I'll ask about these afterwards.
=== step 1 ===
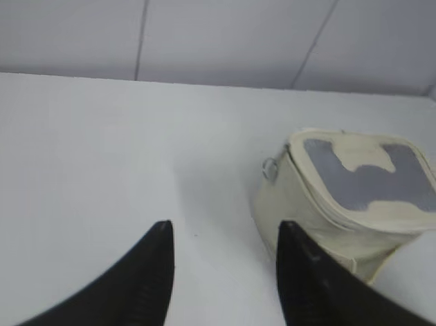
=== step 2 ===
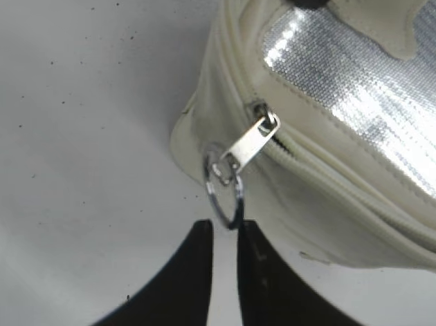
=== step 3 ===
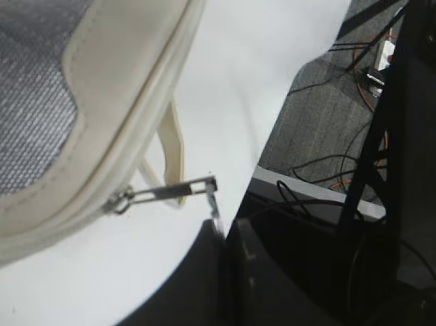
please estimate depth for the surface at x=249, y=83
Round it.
about 30 cm
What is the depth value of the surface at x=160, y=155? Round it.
about 27 cm
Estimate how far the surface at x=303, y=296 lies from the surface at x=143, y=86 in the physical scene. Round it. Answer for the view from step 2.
about 23 cm
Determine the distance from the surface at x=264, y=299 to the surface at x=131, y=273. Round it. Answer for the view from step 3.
about 20 cm
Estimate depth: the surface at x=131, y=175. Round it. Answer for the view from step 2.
about 25 cm
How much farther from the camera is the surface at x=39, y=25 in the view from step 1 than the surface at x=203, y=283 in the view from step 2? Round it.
50 cm
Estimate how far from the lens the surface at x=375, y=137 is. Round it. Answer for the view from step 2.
about 13 cm
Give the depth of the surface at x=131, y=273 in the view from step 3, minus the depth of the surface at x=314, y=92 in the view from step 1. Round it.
-54 cm
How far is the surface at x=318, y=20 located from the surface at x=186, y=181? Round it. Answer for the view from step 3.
about 21 cm
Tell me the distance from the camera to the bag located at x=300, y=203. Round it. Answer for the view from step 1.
about 38 cm
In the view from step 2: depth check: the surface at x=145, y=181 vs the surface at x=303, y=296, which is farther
the surface at x=145, y=181
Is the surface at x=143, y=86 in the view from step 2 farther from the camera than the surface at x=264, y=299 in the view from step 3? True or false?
true
